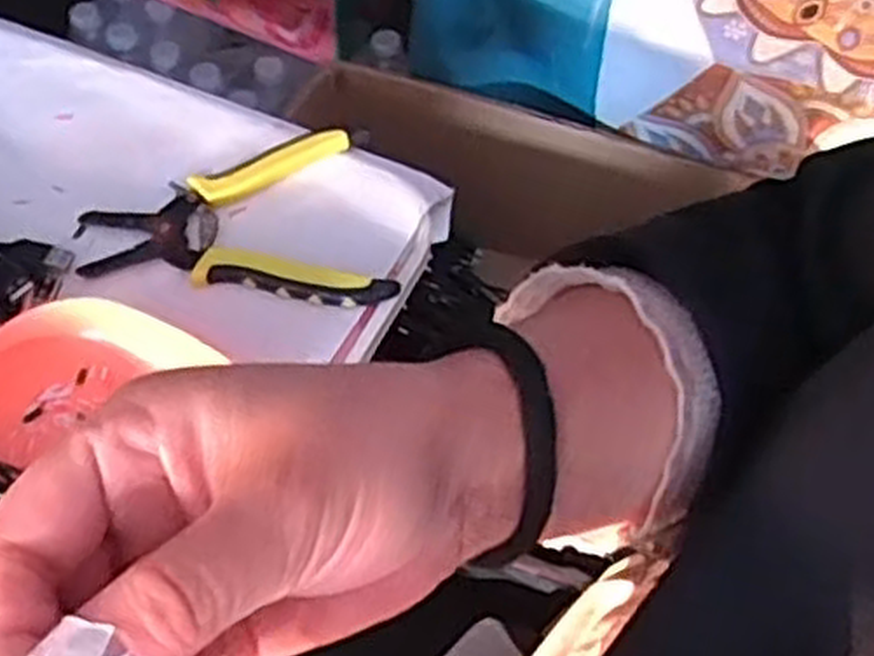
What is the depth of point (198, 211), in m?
0.527
